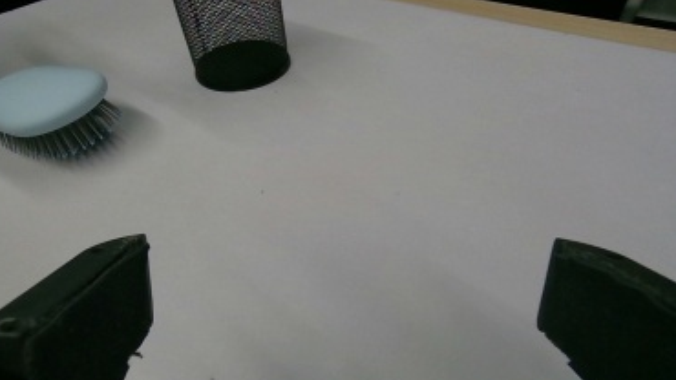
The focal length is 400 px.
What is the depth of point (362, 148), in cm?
25.1
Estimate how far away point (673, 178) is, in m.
0.205
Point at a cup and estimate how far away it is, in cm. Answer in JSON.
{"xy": [231, 26], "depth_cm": 28.8}
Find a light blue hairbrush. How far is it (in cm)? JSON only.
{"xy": [50, 116], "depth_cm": 25.6}
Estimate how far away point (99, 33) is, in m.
0.435
